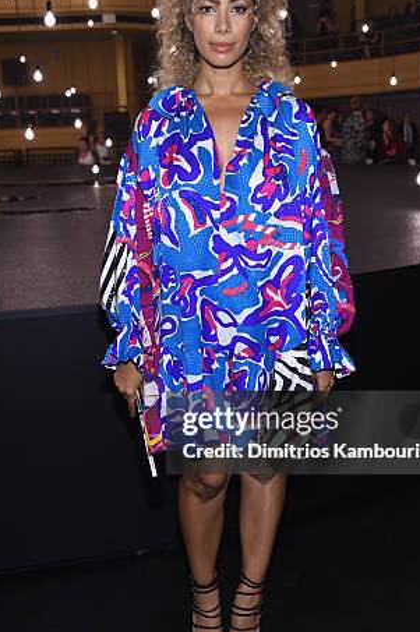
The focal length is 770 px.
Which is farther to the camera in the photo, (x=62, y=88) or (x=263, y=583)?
(x=62, y=88)

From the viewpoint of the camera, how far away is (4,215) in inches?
192

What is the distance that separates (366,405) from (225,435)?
1076 mm

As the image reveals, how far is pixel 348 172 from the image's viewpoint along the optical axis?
7.76 meters

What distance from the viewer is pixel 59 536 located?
2.38 m

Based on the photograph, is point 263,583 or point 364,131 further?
point 364,131

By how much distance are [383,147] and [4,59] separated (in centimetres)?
1321

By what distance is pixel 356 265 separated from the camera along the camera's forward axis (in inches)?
100

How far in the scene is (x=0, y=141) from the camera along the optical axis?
57.7ft

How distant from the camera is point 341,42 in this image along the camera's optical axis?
56.6 feet

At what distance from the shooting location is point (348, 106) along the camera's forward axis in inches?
694

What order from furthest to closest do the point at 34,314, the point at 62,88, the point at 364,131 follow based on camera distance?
1. the point at 62,88
2. the point at 364,131
3. the point at 34,314

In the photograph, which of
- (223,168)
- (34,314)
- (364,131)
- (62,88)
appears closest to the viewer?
(223,168)

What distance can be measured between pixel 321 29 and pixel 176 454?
17294mm

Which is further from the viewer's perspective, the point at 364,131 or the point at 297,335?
the point at 364,131

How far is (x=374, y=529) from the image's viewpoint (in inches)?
100

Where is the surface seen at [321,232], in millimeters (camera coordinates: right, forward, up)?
(248, 1700, 186)

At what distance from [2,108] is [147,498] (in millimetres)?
17632

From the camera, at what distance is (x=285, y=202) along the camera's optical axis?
164 cm

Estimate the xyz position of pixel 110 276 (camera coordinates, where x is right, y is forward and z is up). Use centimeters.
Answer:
(-22, 174, 9)

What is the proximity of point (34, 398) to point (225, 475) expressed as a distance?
0.73 metres

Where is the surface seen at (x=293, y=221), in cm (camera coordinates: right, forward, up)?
(18, 165, 20)

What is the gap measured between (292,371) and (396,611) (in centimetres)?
82
